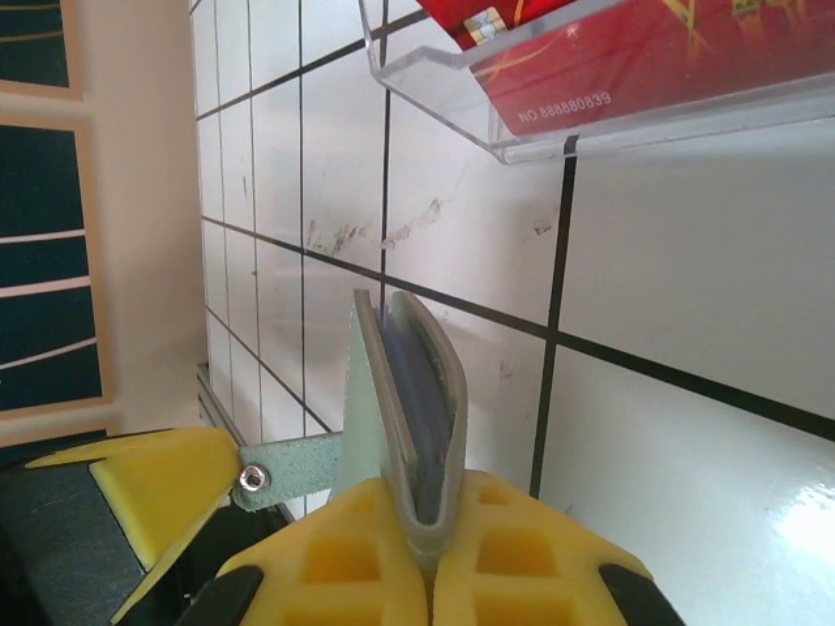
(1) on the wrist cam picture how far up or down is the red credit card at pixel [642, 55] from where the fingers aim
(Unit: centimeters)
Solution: 7.4 up
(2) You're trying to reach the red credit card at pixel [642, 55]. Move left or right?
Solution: right
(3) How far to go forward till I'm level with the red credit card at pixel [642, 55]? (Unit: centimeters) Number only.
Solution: 4.0
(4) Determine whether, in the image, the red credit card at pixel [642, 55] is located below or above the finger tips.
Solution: above
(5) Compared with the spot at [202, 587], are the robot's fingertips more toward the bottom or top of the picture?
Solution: top
